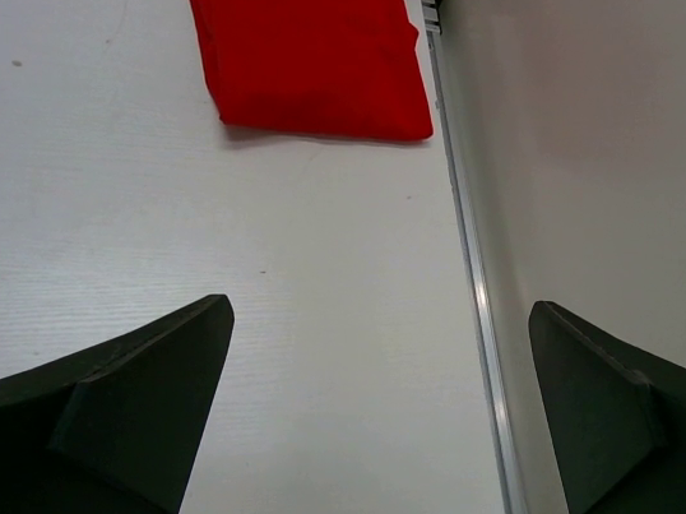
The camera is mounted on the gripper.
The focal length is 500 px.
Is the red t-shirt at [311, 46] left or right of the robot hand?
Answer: left
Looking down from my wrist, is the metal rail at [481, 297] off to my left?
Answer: Nope.
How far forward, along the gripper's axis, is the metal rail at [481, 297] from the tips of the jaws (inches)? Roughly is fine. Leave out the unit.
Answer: 8
